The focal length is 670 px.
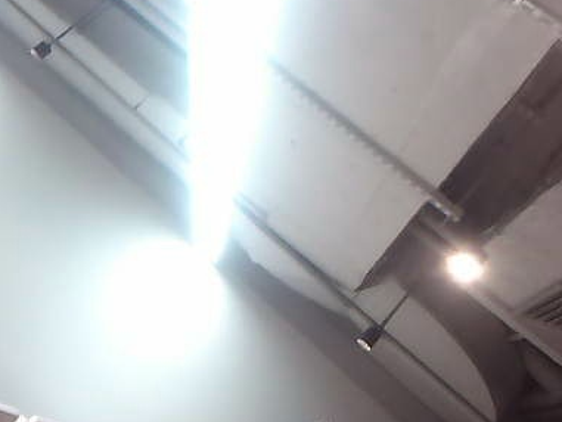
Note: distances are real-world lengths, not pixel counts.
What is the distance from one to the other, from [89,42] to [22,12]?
88.0 cm

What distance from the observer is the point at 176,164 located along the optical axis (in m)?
5.085

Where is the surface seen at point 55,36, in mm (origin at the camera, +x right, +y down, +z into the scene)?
(-1687, -1311, 4905)

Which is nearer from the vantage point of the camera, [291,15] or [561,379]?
[291,15]

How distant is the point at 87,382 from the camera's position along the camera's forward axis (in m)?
4.679

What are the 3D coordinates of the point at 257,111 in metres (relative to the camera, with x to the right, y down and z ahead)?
(-0.120, -0.506, 3.404)

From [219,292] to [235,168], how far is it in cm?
143.6

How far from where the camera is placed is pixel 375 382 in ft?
17.388

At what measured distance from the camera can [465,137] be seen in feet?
8.374

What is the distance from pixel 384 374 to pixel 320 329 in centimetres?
59.4

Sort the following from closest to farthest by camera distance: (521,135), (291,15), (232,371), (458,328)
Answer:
(291,15), (521,135), (458,328), (232,371)

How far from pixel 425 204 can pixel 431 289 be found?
4.257ft

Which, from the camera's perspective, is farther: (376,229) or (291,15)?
(376,229)

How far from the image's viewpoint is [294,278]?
513.7 centimetres

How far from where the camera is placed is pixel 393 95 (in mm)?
2624

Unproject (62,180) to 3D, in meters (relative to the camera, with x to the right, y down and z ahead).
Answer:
(-1.752, -0.244, 5.253)

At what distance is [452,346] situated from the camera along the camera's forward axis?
4.501m

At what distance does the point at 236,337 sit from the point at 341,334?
85.5cm

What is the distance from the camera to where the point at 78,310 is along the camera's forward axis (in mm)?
4868

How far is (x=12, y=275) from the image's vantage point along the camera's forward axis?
483.1 cm

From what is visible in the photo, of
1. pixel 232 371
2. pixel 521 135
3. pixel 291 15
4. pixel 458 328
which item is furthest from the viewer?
pixel 232 371

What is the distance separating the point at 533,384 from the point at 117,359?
116.85 inches
